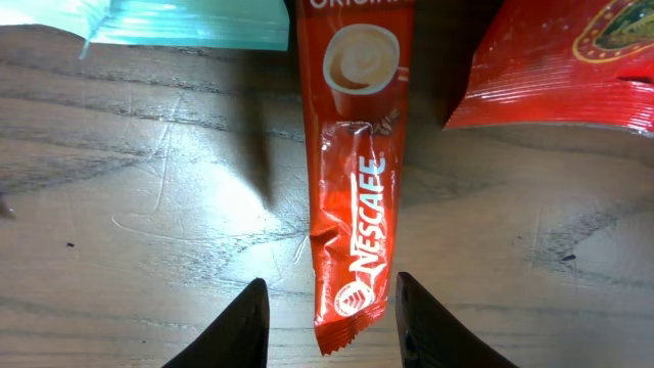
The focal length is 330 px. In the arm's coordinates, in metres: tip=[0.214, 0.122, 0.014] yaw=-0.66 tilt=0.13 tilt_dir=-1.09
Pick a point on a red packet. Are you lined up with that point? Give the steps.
Red packet: pixel (355, 32)
Where the gripper would land: (320, 287)
Error right in the image ≈ 0.008 m
Error up in the image ≈ 0.070 m
Image right, in the arm's axes = (cos(yaw), sin(yaw)) = (cos(-0.66), sin(-0.66)) = (0.790, -0.613)
Image up, in the arm's axes = (-sin(yaw), cos(yaw)) = (0.613, 0.790)
Move = error right × image right + error up × image up = 0.008 × (0.790, -0.613) + 0.070 × (0.613, 0.790) = (0.049, 0.050) m
Goal = tip + move = (0.214, 0.122) + (0.049, 0.050) = (0.263, 0.172) m
Length of the move = √(0.049² + 0.050²) = 0.070 m
Lined up (within 0.02 m)? 0.070 ≥ 0.02, so no
